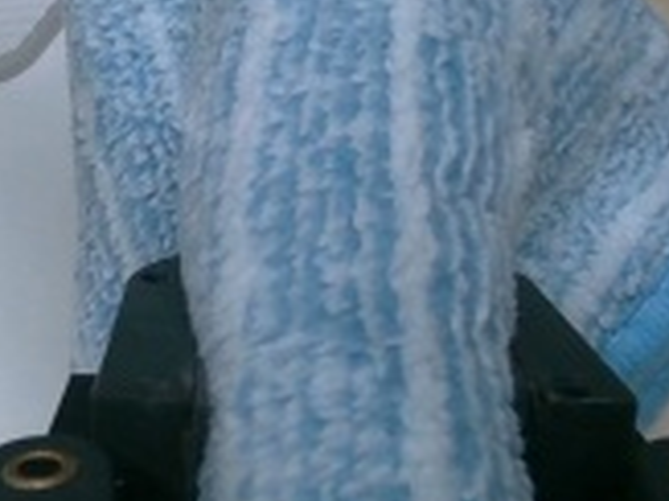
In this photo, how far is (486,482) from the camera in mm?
63

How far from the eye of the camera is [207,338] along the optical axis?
0.072 metres

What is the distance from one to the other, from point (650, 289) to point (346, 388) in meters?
0.057

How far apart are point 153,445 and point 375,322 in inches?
0.77

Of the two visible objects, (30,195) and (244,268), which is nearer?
(244,268)

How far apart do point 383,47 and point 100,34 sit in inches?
1.39

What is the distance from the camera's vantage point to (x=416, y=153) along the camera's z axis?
74 millimetres

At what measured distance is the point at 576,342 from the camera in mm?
82

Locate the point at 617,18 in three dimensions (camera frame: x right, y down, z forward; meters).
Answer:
(0.032, -0.027, 0.107)

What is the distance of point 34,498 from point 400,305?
0.100 ft

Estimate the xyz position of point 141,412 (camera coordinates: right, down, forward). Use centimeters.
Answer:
(-1.5, 1.3, 6.8)

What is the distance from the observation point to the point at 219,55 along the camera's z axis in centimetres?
8.1

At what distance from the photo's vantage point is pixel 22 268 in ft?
0.554

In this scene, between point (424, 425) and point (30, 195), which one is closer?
point (424, 425)

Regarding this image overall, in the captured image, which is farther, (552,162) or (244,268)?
(552,162)

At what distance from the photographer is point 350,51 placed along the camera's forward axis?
77 millimetres

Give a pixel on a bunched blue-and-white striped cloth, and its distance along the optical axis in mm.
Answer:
(379,186), 73 mm

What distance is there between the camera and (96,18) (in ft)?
0.316
